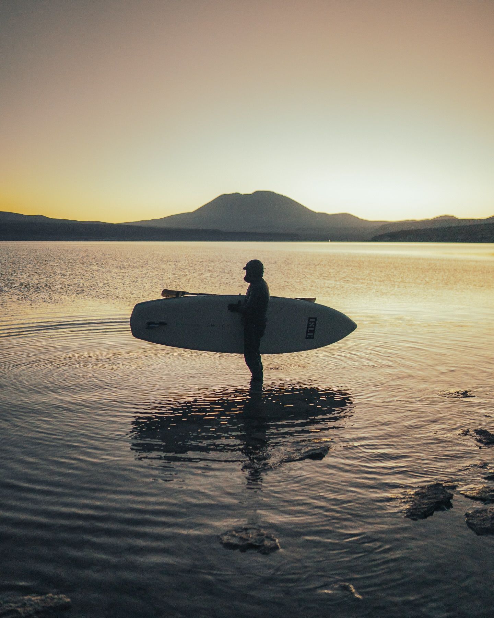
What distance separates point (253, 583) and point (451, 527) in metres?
2.17

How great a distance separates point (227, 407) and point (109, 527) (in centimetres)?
414

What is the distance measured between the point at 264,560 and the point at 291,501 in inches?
43.0

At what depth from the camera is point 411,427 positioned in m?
7.82

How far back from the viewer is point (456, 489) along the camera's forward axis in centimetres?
573

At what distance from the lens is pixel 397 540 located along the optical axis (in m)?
4.76

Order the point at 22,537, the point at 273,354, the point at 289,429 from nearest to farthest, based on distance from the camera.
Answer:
1. the point at 22,537
2. the point at 289,429
3. the point at 273,354

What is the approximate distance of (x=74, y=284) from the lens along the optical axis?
1197 inches

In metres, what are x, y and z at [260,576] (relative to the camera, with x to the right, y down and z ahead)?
(0.11, 2.25, 4.21)

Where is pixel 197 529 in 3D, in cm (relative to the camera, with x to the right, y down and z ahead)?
(-48, 216, 491)

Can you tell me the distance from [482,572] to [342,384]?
623 centimetres

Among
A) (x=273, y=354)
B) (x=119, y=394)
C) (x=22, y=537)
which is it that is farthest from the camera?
(x=273, y=354)

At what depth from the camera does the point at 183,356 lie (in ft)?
42.7

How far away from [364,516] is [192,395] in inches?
197

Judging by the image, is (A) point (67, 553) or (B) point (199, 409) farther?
(B) point (199, 409)

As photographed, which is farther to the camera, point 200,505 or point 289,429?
point 289,429

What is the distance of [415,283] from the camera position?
37062 mm

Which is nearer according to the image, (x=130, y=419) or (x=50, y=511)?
(x=50, y=511)

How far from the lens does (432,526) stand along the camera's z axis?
502 centimetres

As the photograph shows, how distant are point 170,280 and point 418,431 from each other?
97.4 ft

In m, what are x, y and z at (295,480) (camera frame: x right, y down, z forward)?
(0.58, 2.04, 5.96)

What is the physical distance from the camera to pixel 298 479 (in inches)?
236

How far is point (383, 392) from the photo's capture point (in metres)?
9.80
